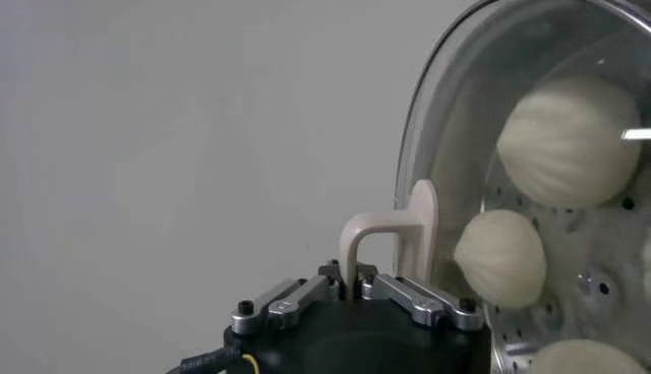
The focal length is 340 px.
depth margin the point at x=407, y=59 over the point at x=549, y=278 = 11 inches
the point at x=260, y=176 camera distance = 21 inches
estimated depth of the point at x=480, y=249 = 10 inches
